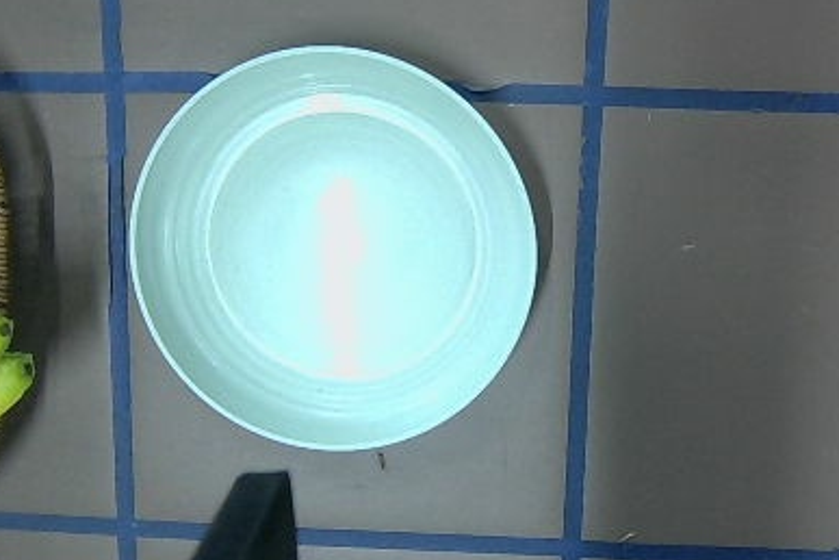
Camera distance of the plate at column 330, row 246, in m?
0.510

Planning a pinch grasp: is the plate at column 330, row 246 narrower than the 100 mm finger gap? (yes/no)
No.

